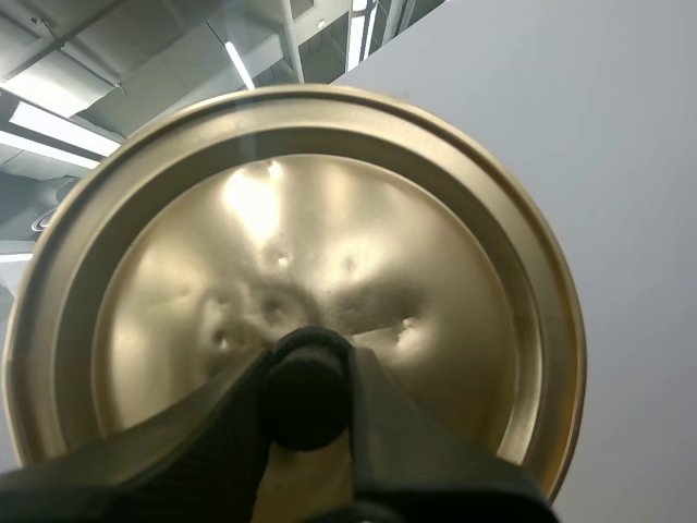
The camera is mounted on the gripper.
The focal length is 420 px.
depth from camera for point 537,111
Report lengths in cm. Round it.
40 centimeters

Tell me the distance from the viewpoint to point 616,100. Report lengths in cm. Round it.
39 centimeters

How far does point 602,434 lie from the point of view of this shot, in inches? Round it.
15 inches

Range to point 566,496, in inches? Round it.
15 inches

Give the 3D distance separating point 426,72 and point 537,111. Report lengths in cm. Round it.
11 centimeters

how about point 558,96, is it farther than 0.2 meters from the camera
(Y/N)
Y

